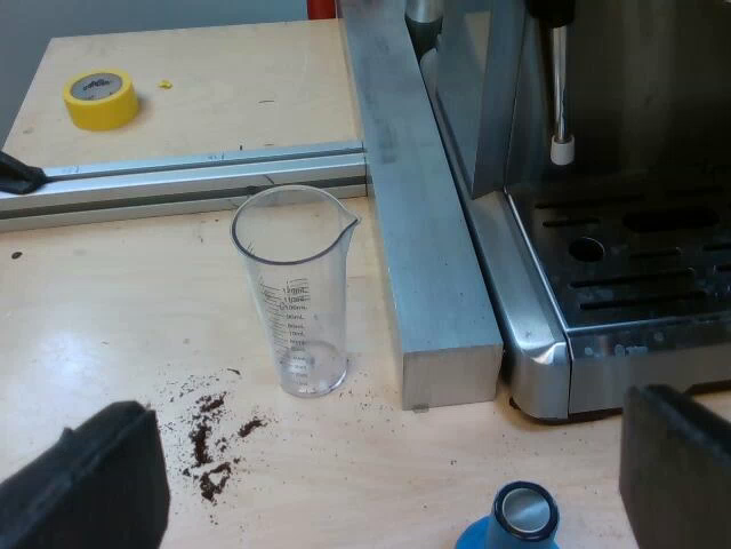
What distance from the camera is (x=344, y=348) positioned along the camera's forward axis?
377mm

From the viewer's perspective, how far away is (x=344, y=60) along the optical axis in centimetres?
63.6

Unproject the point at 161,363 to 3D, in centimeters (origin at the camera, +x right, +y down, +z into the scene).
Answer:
(-12.5, 4.2, 40.7)

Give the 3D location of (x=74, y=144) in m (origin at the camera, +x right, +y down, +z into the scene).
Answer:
(-0.242, -0.118, 0.563)

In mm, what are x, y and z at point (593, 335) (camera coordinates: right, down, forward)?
(107, 22, 341)

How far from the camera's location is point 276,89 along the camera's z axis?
0.612 meters

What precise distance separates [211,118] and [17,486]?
0.531 m

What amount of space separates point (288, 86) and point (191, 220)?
0.187 meters

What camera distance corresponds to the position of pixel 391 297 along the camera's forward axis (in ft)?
1.251

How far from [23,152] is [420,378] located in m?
0.395

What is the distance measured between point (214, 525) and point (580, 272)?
0.227m

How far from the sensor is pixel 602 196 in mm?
410

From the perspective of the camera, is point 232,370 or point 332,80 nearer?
point 232,370

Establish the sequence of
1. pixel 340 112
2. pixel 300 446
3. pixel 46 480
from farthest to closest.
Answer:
pixel 340 112, pixel 300 446, pixel 46 480

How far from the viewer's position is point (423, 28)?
573 mm

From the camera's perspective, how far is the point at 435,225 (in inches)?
16.05

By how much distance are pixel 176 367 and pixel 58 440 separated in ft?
0.233

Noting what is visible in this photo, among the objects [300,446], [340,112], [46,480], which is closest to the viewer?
[46,480]

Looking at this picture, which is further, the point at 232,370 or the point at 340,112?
the point at 340,112

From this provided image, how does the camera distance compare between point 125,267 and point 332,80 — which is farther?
point 332,80

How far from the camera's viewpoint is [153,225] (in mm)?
491

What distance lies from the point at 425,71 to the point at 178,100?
0.221m

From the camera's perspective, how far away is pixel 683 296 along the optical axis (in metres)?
0.358
